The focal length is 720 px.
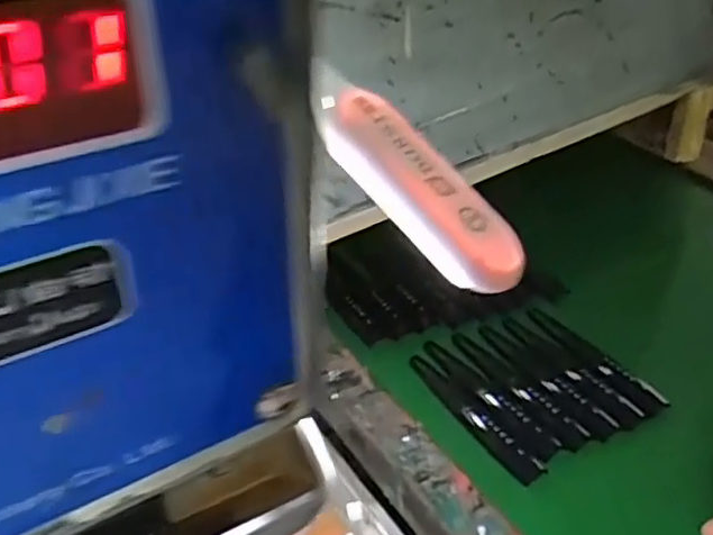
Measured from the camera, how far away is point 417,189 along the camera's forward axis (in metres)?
0.199

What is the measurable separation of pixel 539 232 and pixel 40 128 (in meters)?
1.186

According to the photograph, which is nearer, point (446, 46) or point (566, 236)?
point (446, 46)

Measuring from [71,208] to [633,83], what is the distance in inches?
35.75

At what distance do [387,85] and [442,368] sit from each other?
28.2 centimetres

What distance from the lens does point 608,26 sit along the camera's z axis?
82.1 centimetres

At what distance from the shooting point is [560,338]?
0.734m

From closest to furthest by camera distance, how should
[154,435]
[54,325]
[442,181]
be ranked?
[54,325] < [154,435] < [442,181]

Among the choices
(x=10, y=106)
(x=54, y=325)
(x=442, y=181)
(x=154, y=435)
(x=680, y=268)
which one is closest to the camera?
(x=10, y=106)

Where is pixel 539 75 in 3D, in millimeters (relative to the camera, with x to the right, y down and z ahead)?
(206, -215, 801)

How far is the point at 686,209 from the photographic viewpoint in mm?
1039

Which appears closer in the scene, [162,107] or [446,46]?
[162,107]

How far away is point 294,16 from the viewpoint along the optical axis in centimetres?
10.7

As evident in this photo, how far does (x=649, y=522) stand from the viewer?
0.594m

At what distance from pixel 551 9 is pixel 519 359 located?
0.375 m

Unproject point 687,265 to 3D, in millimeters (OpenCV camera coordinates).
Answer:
(503, -3, 1071)

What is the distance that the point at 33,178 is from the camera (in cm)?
10.1

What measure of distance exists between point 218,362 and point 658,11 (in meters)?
0.866

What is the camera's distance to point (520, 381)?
0.695 m

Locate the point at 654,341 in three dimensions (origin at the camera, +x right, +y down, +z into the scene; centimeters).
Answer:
(48.9, 12.1, 116.0)

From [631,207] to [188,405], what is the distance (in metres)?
1.078

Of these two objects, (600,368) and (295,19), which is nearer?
(295,19)

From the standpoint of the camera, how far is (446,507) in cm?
57.9
